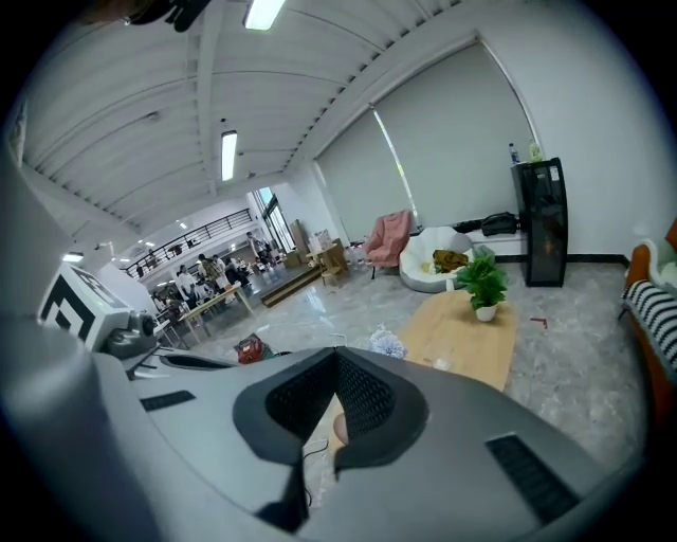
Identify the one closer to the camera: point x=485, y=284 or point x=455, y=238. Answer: Point x=485, y=284.
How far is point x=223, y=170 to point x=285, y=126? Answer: 1.26 m.
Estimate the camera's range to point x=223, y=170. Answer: 1.97 m.
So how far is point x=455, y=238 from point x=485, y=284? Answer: 1.44 m.
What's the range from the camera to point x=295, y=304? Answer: 2.90 m.
